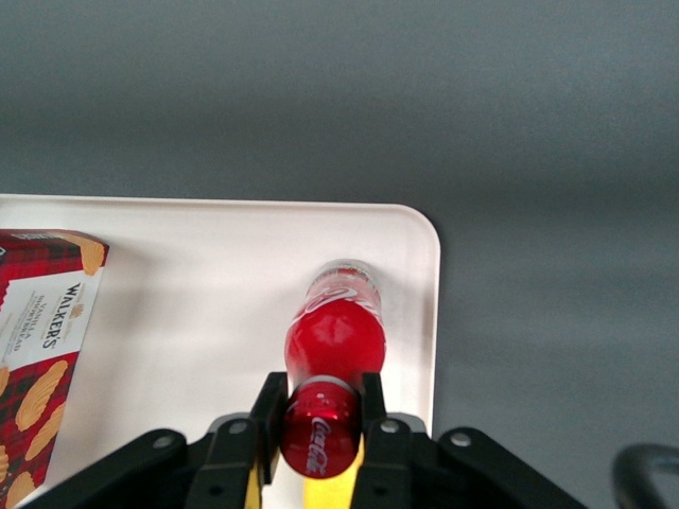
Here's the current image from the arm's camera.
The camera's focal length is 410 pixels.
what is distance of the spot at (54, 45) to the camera 31.3 cm
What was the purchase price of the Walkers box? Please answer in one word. Unknown
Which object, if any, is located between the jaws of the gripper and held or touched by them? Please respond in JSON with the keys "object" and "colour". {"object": "bottle", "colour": "red"}
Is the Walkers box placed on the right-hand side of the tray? No, the Walkers box is on the left-hand side of the tray.
